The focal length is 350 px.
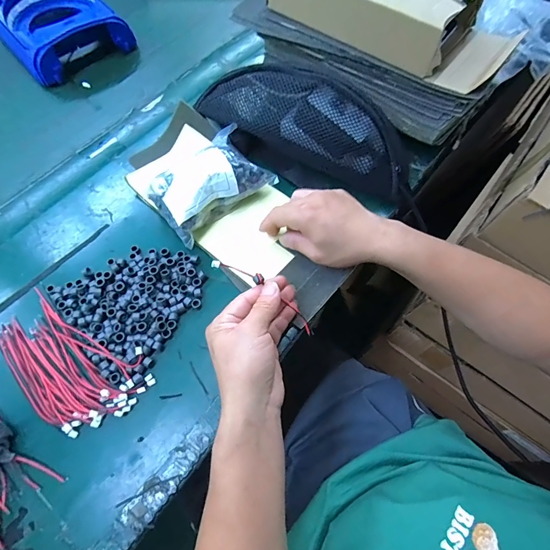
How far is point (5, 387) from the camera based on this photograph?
0.34m

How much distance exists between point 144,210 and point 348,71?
0.31m

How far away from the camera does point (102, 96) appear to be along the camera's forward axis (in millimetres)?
557

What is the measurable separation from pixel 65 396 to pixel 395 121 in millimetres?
488

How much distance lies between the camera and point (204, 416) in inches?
12.90

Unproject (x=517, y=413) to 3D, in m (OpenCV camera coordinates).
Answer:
(0.442, 0.253, 0.631)

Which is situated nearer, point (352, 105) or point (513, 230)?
point (352, 105)

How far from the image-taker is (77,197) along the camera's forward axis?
442 millimetres

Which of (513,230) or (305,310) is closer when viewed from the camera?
(305,310)

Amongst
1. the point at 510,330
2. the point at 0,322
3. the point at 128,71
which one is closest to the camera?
the point at 510,330

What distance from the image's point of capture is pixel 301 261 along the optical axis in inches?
15.41

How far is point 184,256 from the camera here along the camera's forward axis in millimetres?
395

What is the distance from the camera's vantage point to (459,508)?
0.886ft

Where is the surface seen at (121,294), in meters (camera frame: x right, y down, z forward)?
(-0.165, 0.021, 0.372)

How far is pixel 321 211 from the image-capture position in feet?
1.07

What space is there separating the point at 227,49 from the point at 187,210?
352mm

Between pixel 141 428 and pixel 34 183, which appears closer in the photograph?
pixel 141 428

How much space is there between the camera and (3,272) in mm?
394

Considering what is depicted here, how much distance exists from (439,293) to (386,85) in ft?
0.89

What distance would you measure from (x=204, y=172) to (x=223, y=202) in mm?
40

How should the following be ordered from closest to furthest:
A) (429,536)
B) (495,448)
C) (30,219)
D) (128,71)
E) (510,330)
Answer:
1. (429,536)
2. (510,330)
3. (30,219)
4. (128,71)
5. (495,448)

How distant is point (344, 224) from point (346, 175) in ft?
0.44

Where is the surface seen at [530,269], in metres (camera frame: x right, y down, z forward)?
(0.362, -0.007, 0.489)
